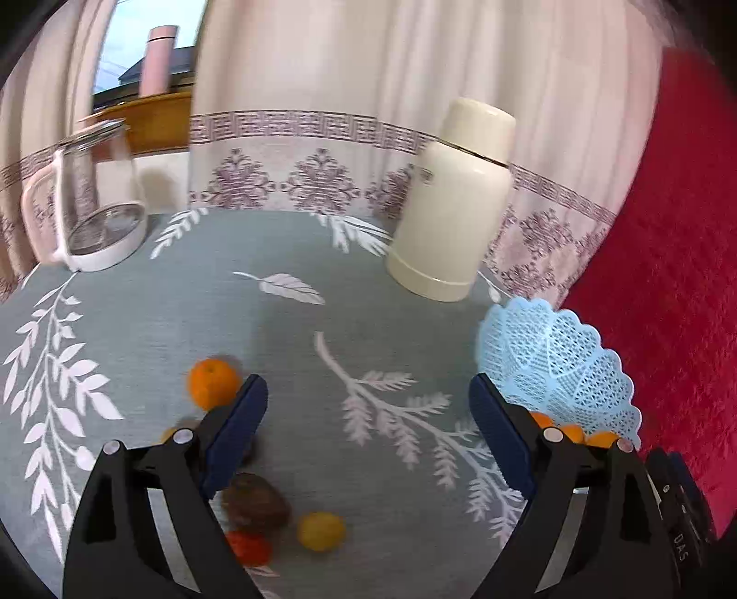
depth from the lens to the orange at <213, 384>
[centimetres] 16.7 centimeters
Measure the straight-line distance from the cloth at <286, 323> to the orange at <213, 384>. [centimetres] 10.3 centimeters
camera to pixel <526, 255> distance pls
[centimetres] 68.7 centimeters
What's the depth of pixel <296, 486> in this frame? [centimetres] 15.1 centimeters
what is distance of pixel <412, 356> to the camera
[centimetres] 26.3 centimeters
